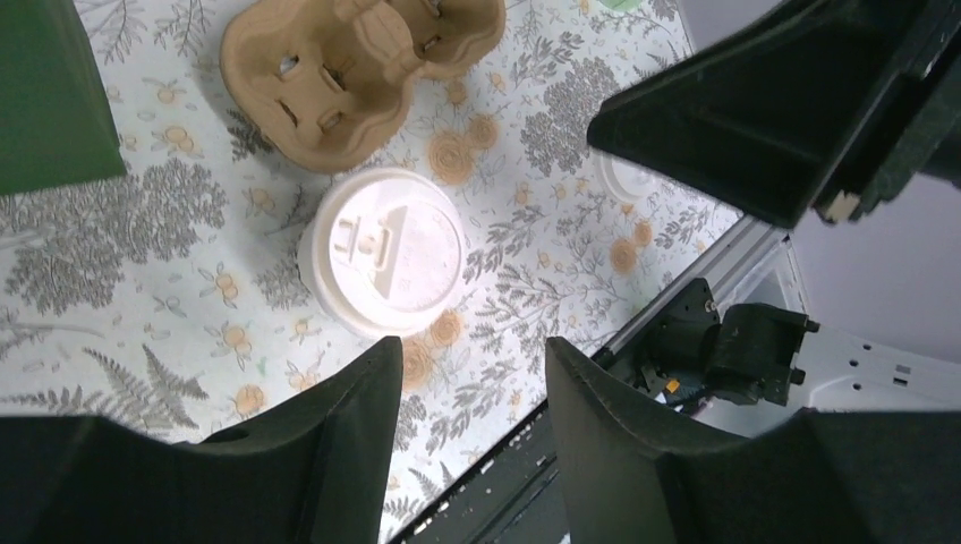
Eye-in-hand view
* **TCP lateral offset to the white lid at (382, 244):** Left: 4.9 centimeters.
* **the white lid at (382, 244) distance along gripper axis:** 9.2 centimeters.
